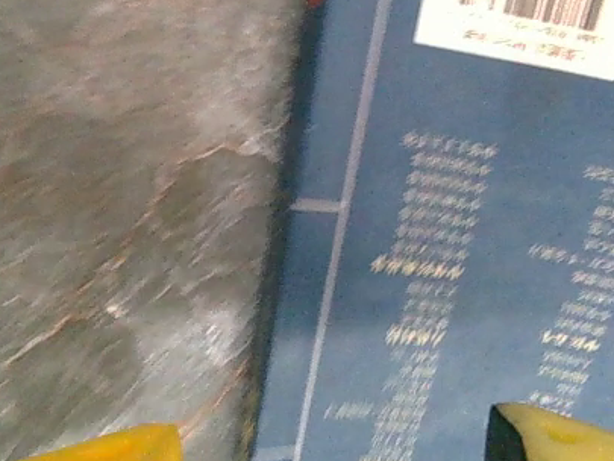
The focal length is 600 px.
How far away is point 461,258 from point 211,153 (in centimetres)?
4.7

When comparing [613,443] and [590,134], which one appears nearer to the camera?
[613,443]

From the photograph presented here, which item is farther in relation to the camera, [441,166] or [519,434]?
[441,166]

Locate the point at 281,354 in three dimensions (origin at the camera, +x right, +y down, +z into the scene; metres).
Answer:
(-0.005, 0.023, 0.110)

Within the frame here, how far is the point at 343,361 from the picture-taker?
11.1cm

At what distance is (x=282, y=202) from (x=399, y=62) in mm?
31

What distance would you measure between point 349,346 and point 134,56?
62 mm

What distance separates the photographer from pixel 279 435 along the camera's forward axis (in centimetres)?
11.6

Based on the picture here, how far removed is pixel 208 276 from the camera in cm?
10.4

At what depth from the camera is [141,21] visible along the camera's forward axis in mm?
84

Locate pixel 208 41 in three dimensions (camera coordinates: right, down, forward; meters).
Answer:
(-0.015, -0.029, 0.090)

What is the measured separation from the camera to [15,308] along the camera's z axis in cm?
9.0

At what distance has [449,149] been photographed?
0.10 m

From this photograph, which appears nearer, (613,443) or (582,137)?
(613,443)

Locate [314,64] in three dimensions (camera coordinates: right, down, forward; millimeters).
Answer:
(1, -27, 95)

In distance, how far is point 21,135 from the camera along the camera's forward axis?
83 mm

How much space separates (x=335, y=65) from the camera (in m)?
0.09

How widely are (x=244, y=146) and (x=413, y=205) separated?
1.19 inches

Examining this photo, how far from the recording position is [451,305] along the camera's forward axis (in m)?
0.11

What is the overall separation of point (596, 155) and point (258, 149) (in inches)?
2.27

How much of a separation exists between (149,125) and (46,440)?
0.06m
